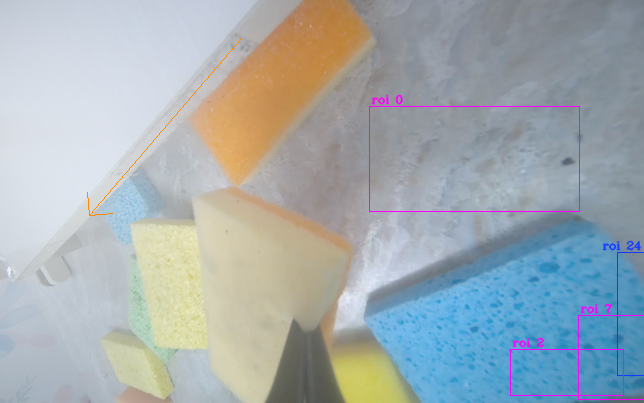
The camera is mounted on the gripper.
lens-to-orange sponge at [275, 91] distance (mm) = 128
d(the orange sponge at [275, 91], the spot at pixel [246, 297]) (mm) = 102
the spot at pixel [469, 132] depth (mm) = 113
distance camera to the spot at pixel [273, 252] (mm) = 81
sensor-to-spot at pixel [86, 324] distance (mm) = 400
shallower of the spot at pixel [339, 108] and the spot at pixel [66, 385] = spot at pixel [339, 108]
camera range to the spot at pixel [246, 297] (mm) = 98
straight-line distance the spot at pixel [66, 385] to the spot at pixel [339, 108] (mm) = 833
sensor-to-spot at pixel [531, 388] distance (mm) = 118
